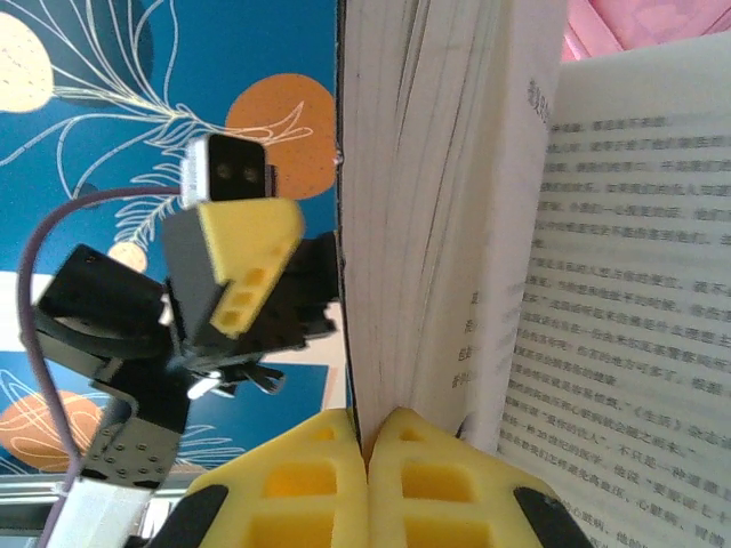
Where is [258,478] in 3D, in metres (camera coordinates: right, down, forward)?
(-0.015, 0.030, 0.066)

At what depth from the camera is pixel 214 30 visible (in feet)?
1.722

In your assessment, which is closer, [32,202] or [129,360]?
[129,360]

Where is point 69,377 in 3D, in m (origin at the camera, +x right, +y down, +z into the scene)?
(-0.408, 0.143, 0.617)

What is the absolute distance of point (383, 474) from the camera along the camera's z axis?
6.7 cm

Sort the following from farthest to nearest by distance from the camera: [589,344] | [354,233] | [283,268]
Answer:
[283,268], [589,344], [354,233]

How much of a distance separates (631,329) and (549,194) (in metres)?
0.058

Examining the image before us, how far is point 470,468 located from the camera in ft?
0.226

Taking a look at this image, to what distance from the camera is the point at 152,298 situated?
0.914ft

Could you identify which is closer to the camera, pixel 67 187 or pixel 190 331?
pixel 190 331

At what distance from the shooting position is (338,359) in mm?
747

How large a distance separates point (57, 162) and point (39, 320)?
1.246 feet

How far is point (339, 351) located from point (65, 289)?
0.519 m

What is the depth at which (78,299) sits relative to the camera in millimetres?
255

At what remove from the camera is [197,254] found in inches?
7.05

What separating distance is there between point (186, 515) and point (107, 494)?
0.340 meters

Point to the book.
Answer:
[434, 228]

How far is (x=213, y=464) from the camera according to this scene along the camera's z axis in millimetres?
772
